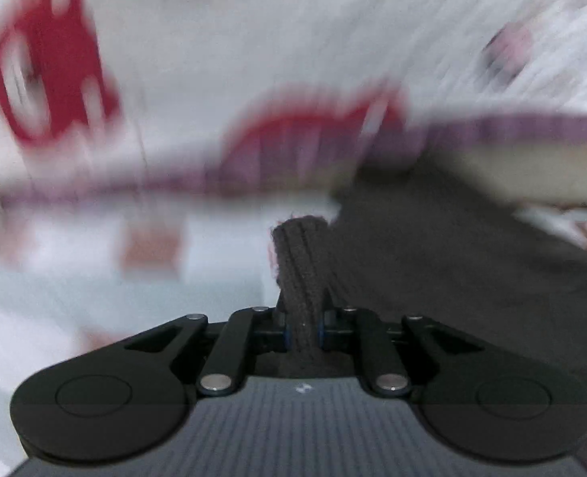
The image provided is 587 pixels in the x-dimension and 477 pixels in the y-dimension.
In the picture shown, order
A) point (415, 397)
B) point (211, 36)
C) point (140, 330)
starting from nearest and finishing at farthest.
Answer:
point (415, 397)
point (140, 330)
point (211, 36)

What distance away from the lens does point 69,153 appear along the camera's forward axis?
0.927 feet

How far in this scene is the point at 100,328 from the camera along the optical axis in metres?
0.178

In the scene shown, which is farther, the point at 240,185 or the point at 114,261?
the point at 240,185

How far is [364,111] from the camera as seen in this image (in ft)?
0.896

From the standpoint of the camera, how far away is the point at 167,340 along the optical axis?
0.085m

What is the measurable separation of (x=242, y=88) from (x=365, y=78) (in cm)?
11.8

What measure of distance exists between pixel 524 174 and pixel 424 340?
0.383 m

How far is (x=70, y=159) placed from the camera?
0.939 feet

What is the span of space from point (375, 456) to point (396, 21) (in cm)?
30.2

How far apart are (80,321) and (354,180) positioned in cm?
28.9

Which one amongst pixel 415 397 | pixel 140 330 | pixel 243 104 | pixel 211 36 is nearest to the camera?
pixel 415 397

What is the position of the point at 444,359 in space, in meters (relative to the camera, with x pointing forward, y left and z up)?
(0.065, -0.038, -0.031)

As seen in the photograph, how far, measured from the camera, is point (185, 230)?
256mm

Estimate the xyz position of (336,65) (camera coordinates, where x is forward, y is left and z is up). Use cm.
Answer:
(24.4, -3.9, 15.9)

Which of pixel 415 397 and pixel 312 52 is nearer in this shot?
pixel 415 397

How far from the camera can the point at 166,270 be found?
8.71 inches

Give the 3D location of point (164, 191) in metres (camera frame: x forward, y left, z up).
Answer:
(0.299, 0.138, 0.049)

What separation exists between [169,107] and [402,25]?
0.242m

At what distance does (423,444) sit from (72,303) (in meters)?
0.249

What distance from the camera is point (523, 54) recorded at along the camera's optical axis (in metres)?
0.210

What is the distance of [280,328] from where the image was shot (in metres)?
0.100

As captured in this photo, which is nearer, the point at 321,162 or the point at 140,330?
the point at 140,330
